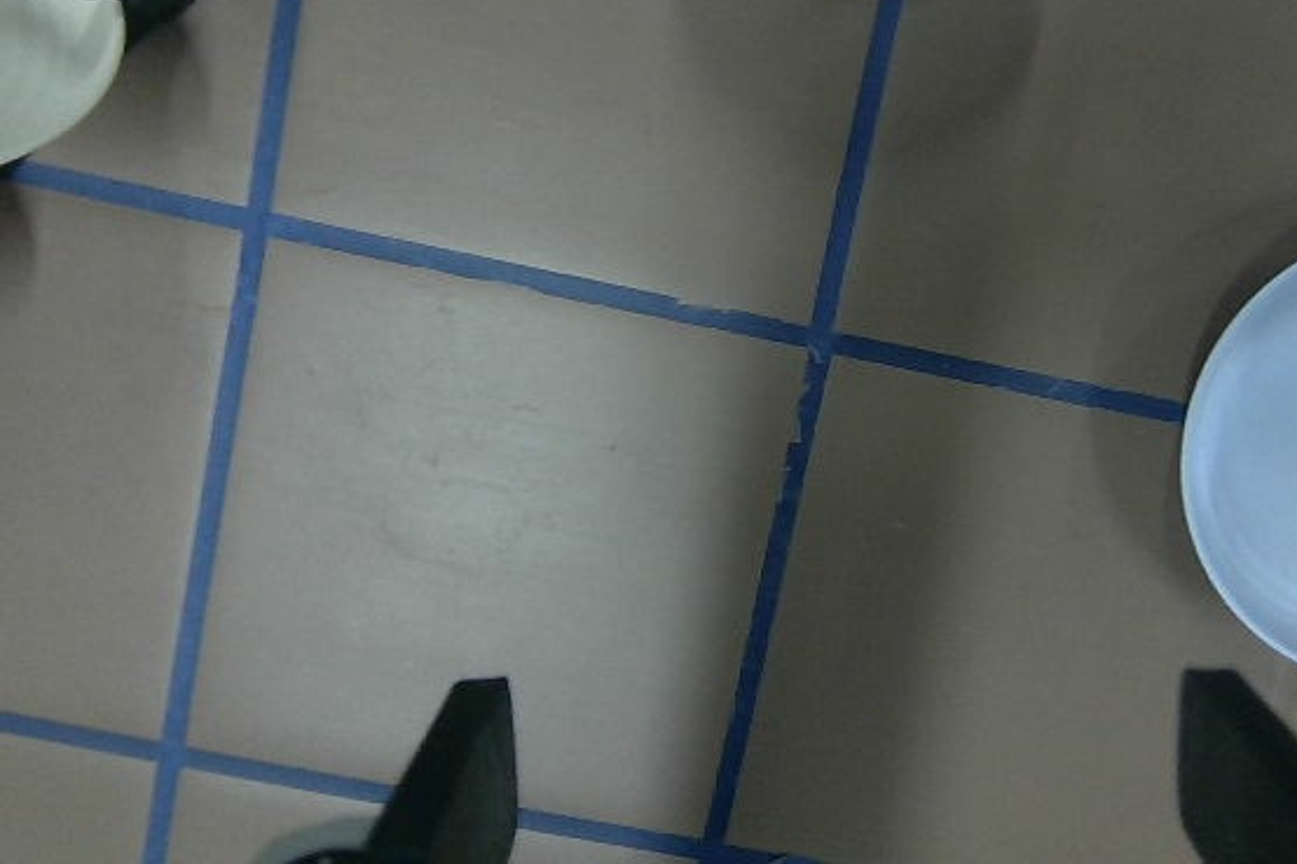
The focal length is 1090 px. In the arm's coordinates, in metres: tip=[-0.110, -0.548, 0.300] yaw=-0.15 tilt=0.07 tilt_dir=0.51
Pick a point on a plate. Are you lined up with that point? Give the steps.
Plate: at (1291, 469)
Where the gripper would land: (748, 392)
Offset right in the image ≈ 0.239 m
Offset up in the image ≈ -0.042 m
Image right, in the arm's axes = (cos(yaw), sin(yaw)) = (cos(-0.15), sin(-0.15)) = (0.989, -0.149)
Image up, in the arm's axes = (-sin(yaw), cos(yaw)) = (0.149, 0.989)
Move = offset right × image right + offset up × image up = 0.239 × (0.989, -0.149) + (-0.042) × (0.149, 0.989) = (0.230, -0.077) m
Target = tip + move = (-0.110, -0.548) + (0.230, -0.077) = (0.120, -0.625) m
Distance to move = √(0.230² + (-0.077)²) = 0.243 m
Lined up (within 0.02 m)? 0.243 ≥ 0.02, so no
